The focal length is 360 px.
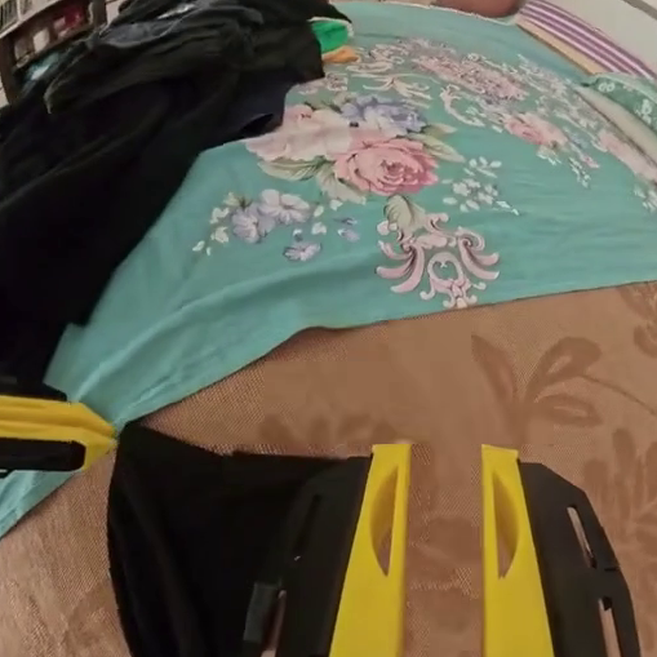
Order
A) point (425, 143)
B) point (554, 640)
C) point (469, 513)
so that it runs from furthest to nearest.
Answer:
point (425, 143) → point (469, 513) → point (554, 640)

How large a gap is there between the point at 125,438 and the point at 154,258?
0.499ft

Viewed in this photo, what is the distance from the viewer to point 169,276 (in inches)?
11.85

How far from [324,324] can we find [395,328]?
0.179 ft

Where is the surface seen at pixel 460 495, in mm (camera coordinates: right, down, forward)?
(87, 109, 212)

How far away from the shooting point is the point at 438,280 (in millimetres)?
303

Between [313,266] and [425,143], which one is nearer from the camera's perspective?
[313,266]

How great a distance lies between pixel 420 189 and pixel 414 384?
21.7 cm

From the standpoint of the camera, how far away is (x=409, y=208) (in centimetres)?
34.8

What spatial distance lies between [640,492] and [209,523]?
0.345m

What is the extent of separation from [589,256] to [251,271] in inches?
13.67

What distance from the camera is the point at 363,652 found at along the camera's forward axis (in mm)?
47

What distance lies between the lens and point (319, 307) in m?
0.282

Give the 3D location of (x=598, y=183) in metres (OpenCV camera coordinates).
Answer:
(0.366, -0.249, 0.437)

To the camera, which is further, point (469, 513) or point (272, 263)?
point (272, 263)

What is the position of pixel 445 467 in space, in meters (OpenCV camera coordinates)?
(0.078, 0.093, 0.223)

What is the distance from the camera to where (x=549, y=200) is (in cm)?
38.7

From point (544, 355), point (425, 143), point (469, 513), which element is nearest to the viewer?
point (469, 513)

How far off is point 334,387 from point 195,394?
0.100 meters

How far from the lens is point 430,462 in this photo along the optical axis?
0.226m

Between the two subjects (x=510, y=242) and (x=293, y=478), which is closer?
(x=293, y=478)

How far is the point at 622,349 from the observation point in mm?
283

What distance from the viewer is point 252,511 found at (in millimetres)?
211
